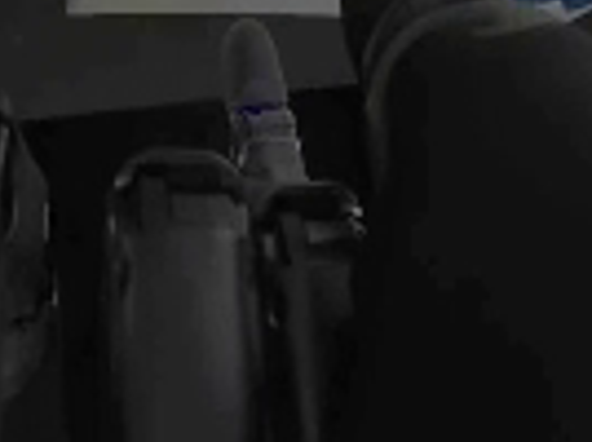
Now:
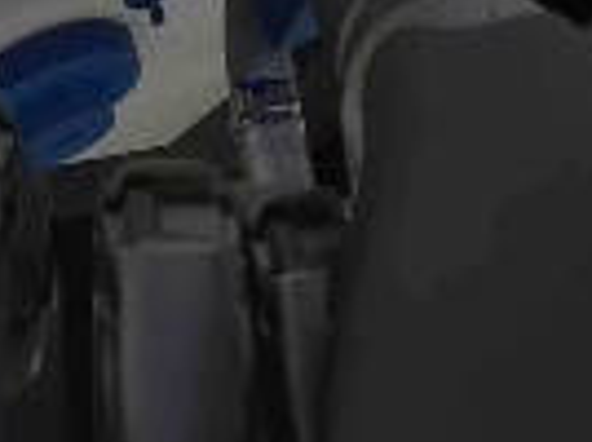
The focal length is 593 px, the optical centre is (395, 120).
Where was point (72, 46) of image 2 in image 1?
out of view
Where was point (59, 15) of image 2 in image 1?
out of view
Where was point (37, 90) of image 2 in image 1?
out of view
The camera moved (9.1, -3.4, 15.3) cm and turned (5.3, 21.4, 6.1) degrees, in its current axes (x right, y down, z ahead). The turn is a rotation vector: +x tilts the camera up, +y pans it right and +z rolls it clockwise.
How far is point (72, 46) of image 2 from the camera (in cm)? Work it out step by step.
In image 1: out of view, so can't triangulate
Depth by eye ~ 16.1 cm
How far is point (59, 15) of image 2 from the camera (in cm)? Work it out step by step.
In image 1: out of view, so can't triangulate
Depth by eye ~ 15.5 cm
